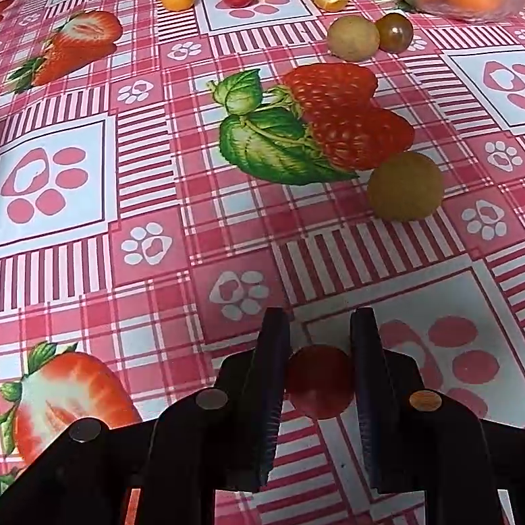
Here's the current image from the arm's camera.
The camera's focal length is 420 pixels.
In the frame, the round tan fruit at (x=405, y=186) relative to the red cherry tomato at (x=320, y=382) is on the right.
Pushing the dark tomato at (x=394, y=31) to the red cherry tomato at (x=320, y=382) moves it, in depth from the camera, closer
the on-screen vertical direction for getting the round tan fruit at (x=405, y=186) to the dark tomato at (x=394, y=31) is up
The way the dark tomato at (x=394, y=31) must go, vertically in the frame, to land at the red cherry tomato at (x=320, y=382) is down.
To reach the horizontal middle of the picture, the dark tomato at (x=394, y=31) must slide left.
